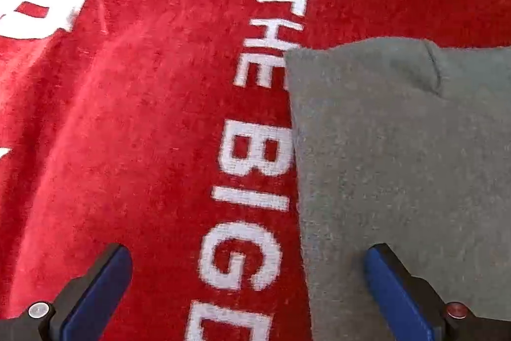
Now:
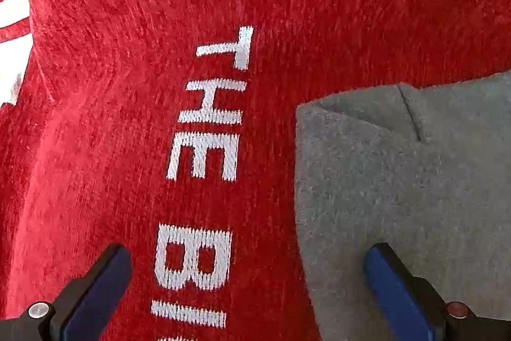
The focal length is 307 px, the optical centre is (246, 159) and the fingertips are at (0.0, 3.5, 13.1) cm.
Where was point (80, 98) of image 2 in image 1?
[142, 28]
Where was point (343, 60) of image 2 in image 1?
[379, 19]
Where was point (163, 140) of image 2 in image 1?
[230, 58]
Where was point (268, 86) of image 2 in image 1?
[320, 29]
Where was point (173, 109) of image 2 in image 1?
[240, 36]
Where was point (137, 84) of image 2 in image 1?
[204, 17]
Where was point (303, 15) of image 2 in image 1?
out of view
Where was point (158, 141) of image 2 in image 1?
[225, 58]
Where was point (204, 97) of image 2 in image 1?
[267, 30]
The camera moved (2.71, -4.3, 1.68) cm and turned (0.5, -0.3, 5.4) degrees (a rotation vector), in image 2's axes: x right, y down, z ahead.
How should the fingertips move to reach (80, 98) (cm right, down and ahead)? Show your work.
Match in image 1: (142, 28)
Lens distortion: too large to triangulate
Depth by eye ≈ 17.6 cm
Right of the camera ≈ -10.8 cm
Down from the camera ≈ -4.0 cm
From the fingertips = (right, down, depth) - fingertips = (-10.8, -4.0, 17.6) - (0.0, 3.5, 13.1) = (-10.8, -7.5, 4.5) cm
Would the fingertips close on that exact spot? no
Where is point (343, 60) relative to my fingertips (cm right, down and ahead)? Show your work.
Match in image 1: (379, 19)
Lens distortion: too large to triangulate
Depth by eye ≈ 15.0 cm
Right of the camera ≈ 5.1 cm
Down from the camera ≈ -5.2 cm
From the fingertips = (right, down, depth) - fingertips = (5.1, -5.2, 15.0) - (0.0, 3.5, 13.1) = (5.1, -8.7, 1.9) cm
Would the fingertips close on that exact spot? no
